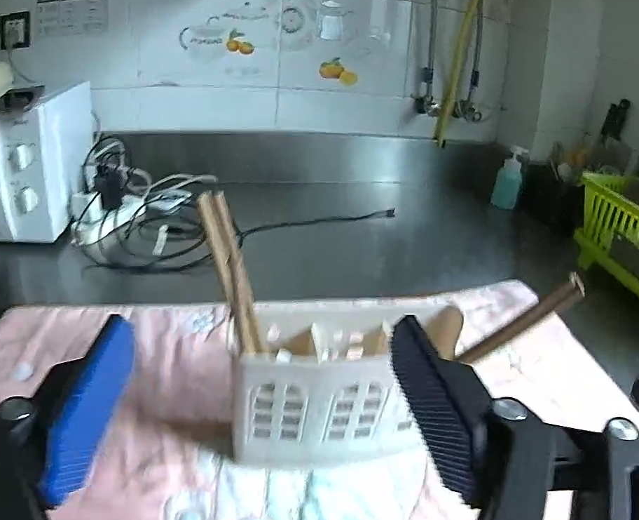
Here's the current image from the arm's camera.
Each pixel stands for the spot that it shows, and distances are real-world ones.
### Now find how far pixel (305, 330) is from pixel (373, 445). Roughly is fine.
Approximately 0.12 m.

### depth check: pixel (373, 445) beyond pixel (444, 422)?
Yes.

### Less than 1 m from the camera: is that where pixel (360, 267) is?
Yes.

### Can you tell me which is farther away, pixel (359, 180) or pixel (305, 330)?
Pixel (359, 180).

